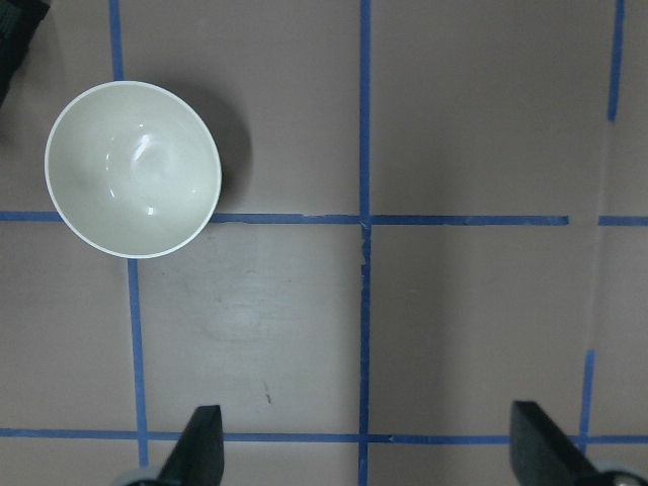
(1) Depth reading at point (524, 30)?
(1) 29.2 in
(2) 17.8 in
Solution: 2
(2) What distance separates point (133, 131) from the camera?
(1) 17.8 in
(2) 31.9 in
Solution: 1
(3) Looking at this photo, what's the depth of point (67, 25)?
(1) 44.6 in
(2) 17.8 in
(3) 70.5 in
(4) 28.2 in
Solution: 2
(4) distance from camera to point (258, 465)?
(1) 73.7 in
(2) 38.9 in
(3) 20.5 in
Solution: 3
